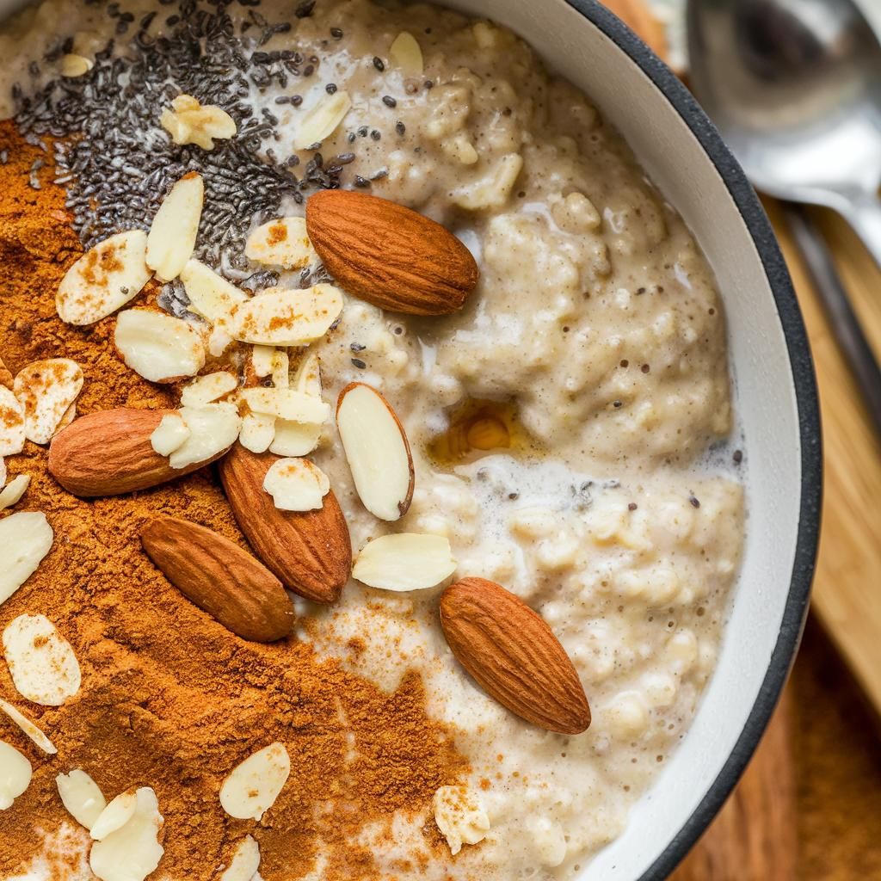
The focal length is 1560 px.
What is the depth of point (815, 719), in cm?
26.1
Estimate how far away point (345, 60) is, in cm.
20.7
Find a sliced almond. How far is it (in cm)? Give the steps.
Pixel: (375, 451)
Edge pixels: (354, 382), (397, 518)
Apparent size = √((397 - 354)² + (518 - 382)²) = 143 px
Real size ≈ 1.8 cm
Depth = focal length · real size / apparent size = 1560 · 1.8 / 143 = 19.6 cm
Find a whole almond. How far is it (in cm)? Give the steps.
Pixel: (112, 453)
Edge pixels: (48, 457), (224, 450)
Apparent size = √((224 - 48)² + (457 - 450)²) = 176 px
Real size ≈ 2.3 cm
Depth = focal length · real size / apparent size = 1560 · 2.3 / 176 = 20.4 cm
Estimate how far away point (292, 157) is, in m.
0.206
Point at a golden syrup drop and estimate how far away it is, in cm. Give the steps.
Pixel: (478, 431)
Edge pixels: (428, 446), (517, 419)
Apparent size = √((517 - 428)² + (446 - 419)²) = 93 px
Real size ≈ 1.3 cm
Depth = focal length · real size / apparent size = 1560 · 1.3 / 93 = 21.8 cm
